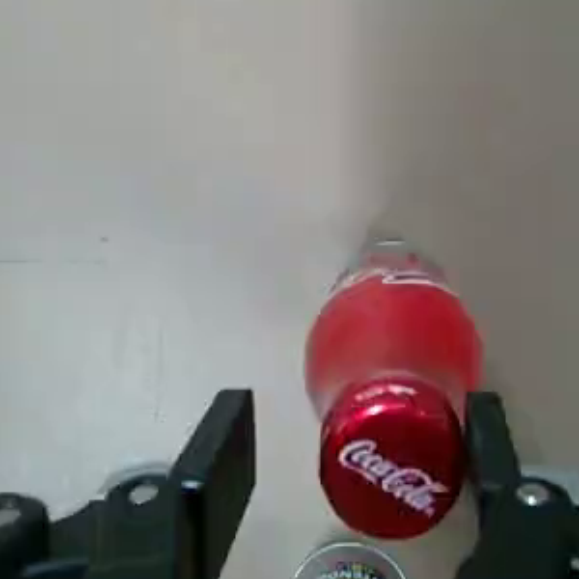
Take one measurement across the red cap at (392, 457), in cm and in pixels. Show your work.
Physical span ≈ 3.0 cm
Endpoints: (392, 379), (392, 537)
Span in the image = 537 - 379 = 158 px
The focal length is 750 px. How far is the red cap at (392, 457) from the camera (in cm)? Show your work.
Depth = focal length · physical span / span in the image = 750 · 3.0 / 158 = 14.2 cm
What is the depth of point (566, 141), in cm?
32.3
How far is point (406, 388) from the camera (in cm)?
14.6
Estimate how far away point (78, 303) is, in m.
0.324
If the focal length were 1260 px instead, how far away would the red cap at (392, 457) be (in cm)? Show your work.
Depth = focal length · physical span / span in the image = 1260 · 3.0 / 158 = 23.9 cm
